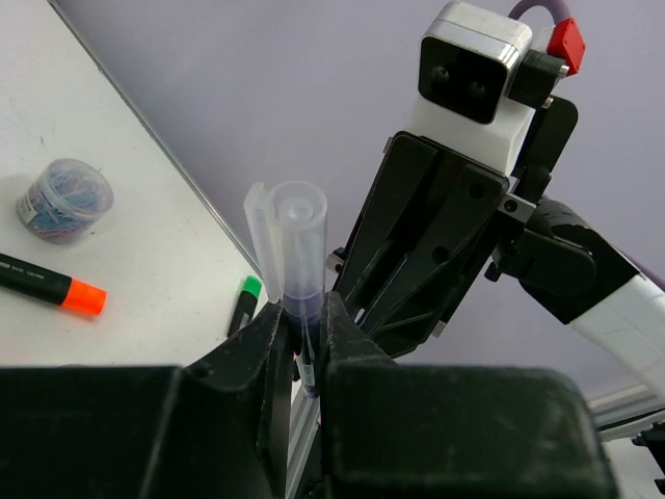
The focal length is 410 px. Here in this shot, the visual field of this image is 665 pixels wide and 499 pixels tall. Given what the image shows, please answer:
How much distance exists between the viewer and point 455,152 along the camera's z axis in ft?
0.644

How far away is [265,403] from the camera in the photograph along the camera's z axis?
2.61 inches

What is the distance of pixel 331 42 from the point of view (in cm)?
54.0

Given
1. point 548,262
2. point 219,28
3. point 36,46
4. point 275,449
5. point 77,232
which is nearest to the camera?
point 275,449

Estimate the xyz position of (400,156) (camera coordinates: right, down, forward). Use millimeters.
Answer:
(36, -46, 195)

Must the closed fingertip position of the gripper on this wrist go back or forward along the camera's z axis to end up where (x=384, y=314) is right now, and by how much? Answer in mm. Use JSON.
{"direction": "forward", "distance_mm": 31}

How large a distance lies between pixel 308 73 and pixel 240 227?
25.5 centimetres

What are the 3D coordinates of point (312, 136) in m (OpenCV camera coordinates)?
(-0.018, -0.168, 0.588)

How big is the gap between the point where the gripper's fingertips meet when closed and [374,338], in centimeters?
5.7

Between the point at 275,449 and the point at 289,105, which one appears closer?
the point at 275,449

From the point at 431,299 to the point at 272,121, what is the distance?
1.504 ft

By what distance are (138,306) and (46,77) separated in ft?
0.954

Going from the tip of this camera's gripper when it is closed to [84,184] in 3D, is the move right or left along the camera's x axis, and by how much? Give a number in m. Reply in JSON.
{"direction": "left", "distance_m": 0.210}

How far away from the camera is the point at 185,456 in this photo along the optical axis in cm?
4.1

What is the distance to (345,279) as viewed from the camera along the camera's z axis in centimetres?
18.9

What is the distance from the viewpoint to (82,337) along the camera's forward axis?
34.5 centimetres

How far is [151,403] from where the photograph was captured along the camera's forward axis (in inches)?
1.30

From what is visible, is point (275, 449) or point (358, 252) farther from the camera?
point (358, 252)

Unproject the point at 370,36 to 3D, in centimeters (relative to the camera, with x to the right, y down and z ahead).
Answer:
(6.0, -28.2, 52.9)

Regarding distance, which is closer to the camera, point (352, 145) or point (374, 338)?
point (374, 338)

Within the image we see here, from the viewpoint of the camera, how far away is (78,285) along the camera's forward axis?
34.7cm

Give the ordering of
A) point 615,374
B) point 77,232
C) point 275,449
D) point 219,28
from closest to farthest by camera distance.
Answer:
1. point 275,449
2. point 77,232
3. point 219,28
4. point 615,374

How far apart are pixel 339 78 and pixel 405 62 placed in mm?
90

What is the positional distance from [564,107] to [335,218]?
0.405 metres

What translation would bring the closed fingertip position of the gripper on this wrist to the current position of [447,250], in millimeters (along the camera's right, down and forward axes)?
(61, -18, 36)

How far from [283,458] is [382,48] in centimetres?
54.8

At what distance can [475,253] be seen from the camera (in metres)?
0.206
